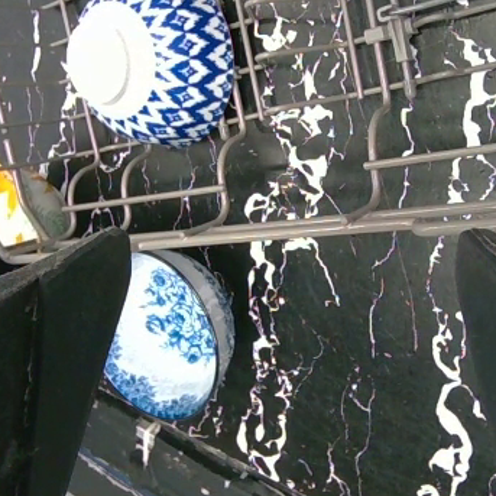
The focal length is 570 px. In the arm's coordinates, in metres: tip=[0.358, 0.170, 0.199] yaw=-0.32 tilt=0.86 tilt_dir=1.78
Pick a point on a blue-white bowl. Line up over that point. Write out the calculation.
Blue-white bowl: pixel (151, 65)
Spot straight below the gripper: (472, 156)
Gap right in the image: about -0.168 m
Gap up in the image: about 0.047 m
Image right, in the arm's axes = (cos(yaw), sin(yaw)) = (cos(-0.32), sin(-0.32)) = (0.949, -0.315)
Image up, in the arm's axes = (-sin(yaw), cos(yaw)) = (0.315, 0.949)
Move = gap right * image right + gap up * image up = -0.168 * (0.949, -0.315) + 0.047 * (0.315, 0.949) = (-0.145, 0.098) m
New position = tip + move = (0.358, 0.170) + (-0.145, 0.098) = (0.213, 0.268) m
Length of the move = sqrt((-0.145)^2 + 0.098^2) = 0.175 m
Lined up before moving (within 0.02 m)? 0.175 >= 0.02, so no
